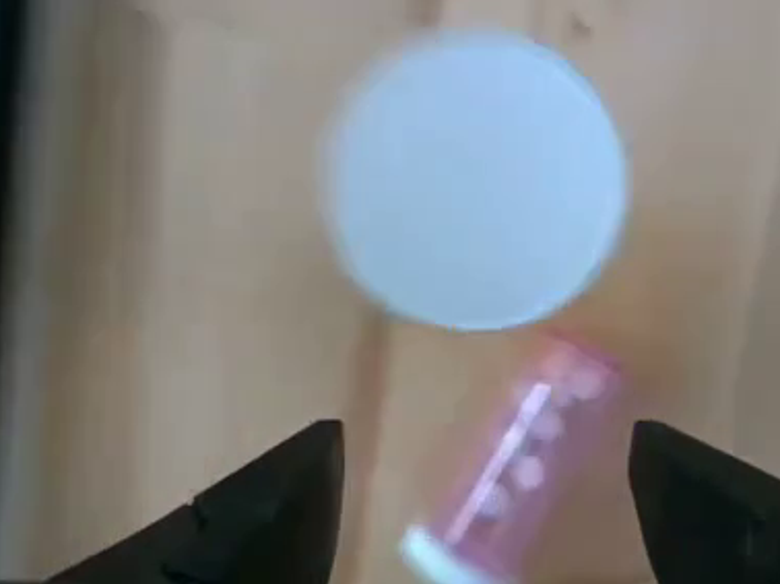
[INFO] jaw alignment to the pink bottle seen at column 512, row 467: right 1 centimeter / down 3 centimeters
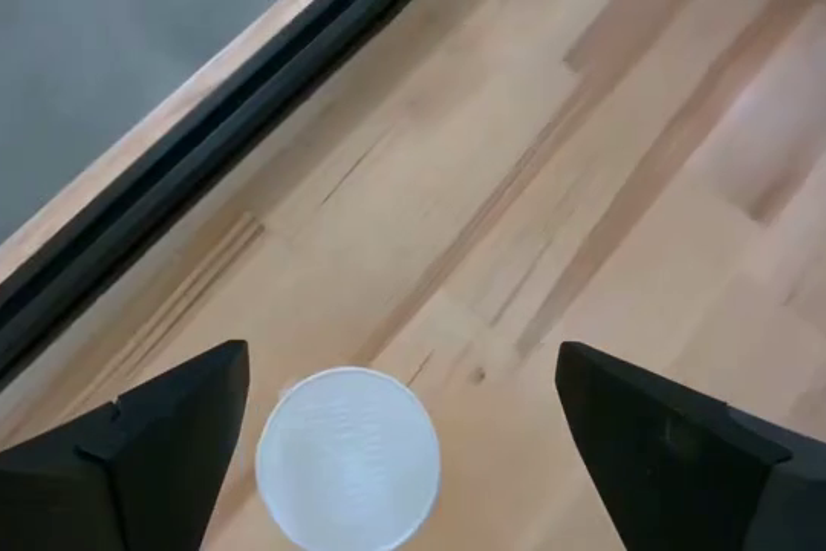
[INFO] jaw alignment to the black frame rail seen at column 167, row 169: left 9 centimeters / up 3 centimeters
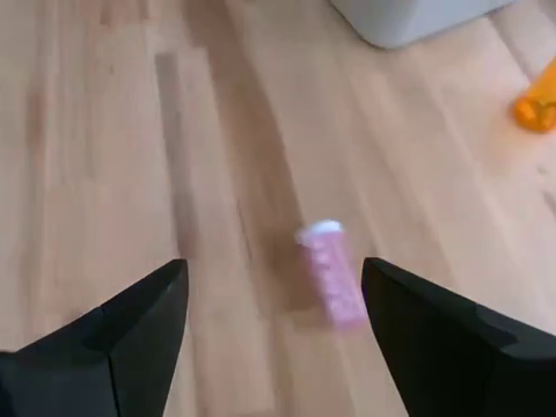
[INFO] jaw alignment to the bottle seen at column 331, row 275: right 5 centimeters / down 7 centimeters
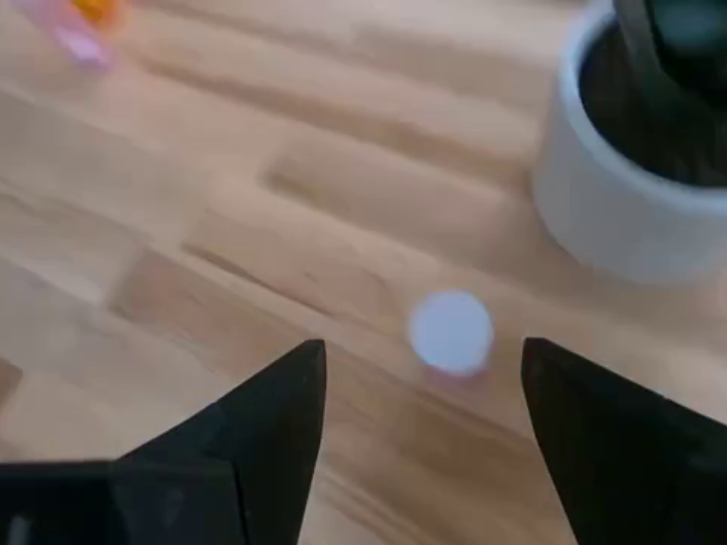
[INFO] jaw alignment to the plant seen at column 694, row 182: right 9 centimeters / up 3 centimeters
